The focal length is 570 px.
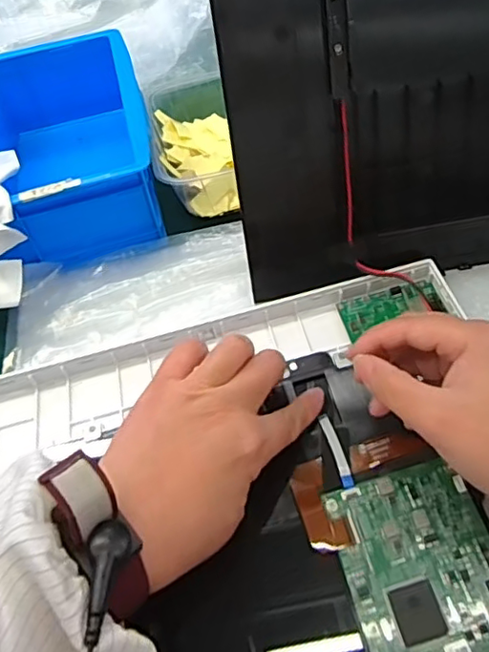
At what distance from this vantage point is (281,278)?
365 millimetres

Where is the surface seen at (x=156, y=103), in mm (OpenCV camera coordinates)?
(-81, -201, 481)

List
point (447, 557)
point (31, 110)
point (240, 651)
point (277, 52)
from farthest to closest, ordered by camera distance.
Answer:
point (31, 110), point (240, 651), point (447, 557), point (277, 52)

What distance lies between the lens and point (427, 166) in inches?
13.09

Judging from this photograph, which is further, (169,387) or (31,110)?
(31,110)

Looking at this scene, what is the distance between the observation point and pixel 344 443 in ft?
1.086

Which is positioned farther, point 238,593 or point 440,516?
point 238,593

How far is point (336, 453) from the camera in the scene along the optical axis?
12.85 inches

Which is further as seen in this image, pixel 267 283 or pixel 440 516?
pixel 267 283

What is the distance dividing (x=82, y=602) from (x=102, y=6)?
599 millimetres

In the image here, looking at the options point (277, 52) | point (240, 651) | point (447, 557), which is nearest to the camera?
point (277, 52)

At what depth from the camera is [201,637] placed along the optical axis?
352 millimetres

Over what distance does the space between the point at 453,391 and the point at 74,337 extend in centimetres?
23.8

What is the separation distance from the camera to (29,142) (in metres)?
0.510

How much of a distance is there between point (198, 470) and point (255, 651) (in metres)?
0.133

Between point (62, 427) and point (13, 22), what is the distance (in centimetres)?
52.1

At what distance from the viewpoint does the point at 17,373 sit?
0.365 meters

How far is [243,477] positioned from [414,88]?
22.0 centimetres

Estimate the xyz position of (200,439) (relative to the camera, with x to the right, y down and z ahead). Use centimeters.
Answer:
(-2.0, 4.6, 27.8)

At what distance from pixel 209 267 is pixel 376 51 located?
186 millimetres

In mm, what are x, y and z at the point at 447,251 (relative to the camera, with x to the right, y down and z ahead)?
(132, -51, 370)

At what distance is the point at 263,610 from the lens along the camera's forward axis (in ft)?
1.189

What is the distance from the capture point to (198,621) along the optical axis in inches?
13.92
